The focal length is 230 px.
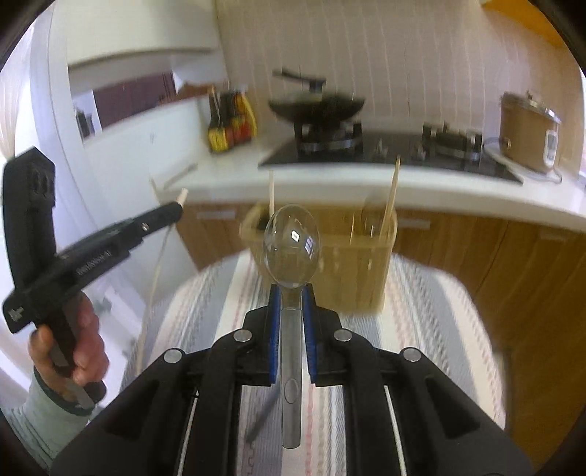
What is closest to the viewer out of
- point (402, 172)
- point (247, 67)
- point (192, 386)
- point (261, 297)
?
point (192, 386)

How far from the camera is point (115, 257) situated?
0.340ft

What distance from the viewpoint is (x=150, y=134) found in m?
0.561

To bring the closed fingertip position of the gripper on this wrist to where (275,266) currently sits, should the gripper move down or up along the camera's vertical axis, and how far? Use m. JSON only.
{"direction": "up", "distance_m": 0.021}

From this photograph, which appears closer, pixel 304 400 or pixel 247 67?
pixel 304 400

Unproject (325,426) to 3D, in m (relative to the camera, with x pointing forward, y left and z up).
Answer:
(0.195, -0.040, -0.220)

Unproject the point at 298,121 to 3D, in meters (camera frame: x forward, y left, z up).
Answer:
(0.600, -0.019, 0.345)

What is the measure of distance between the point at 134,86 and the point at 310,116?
127.4 centimetres

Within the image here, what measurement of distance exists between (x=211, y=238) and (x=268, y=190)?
30.3 cm

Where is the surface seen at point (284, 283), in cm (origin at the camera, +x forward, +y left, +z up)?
(12.0, 0.4, -2.4)

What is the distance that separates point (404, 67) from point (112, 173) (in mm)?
1085

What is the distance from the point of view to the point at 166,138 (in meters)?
0.631

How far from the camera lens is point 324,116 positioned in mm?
544

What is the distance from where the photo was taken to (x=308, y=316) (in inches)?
3.68

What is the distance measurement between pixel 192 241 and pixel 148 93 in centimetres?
108.4

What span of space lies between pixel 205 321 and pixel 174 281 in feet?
1.547

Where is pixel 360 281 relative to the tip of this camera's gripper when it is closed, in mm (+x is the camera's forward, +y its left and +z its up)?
(134, -83, -15)

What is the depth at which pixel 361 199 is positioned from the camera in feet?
1.425

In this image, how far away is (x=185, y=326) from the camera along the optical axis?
0.347 metres

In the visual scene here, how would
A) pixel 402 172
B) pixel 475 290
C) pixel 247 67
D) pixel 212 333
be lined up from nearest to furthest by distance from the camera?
1. pixel 212 333
2. pixel 402 172
3. pixel 475 290
4. pixel 247 67

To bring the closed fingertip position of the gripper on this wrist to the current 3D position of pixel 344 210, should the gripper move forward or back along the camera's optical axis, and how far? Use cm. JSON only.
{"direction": "forward", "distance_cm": 15.8}

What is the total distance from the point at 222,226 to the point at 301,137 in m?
0.396

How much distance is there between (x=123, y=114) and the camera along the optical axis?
94.7 centimetres

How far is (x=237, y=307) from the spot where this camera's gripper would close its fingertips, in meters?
0.267

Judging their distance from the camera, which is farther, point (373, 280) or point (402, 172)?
point (402, 172)

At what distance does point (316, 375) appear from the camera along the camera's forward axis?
0.211 ft
